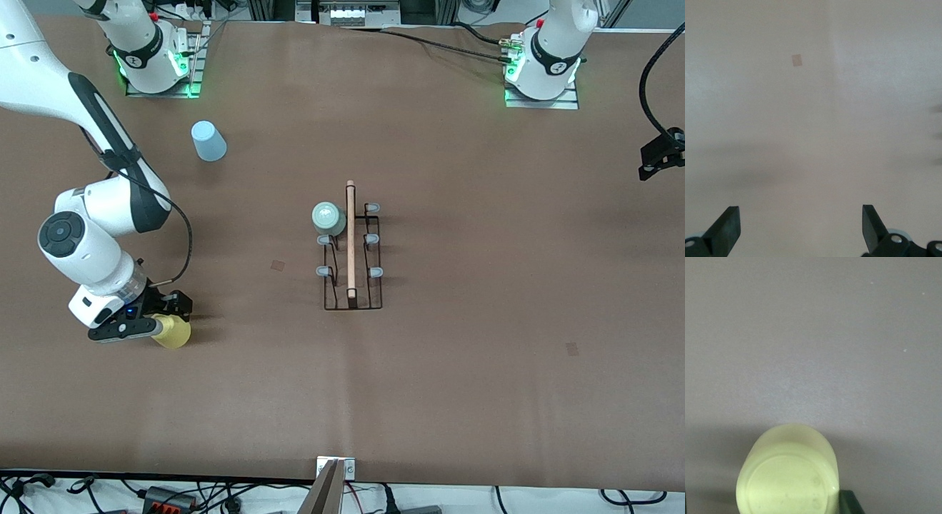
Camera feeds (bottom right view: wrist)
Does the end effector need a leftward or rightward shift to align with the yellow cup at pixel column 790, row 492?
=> Right
